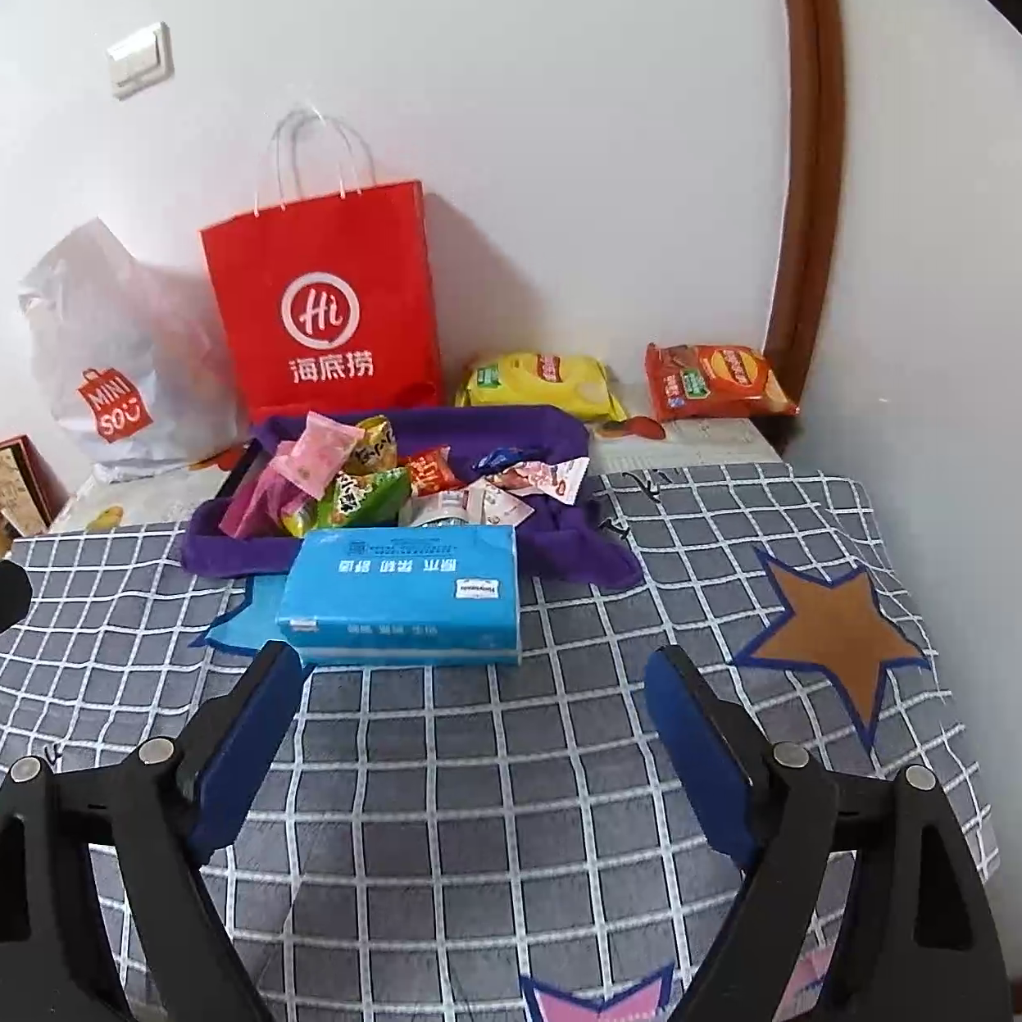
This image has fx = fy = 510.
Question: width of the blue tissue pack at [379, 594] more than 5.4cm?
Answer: yes

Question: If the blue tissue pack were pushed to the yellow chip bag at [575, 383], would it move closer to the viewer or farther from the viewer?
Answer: farther

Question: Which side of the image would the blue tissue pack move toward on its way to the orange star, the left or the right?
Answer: right

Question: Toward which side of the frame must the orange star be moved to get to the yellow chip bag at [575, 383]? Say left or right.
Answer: left

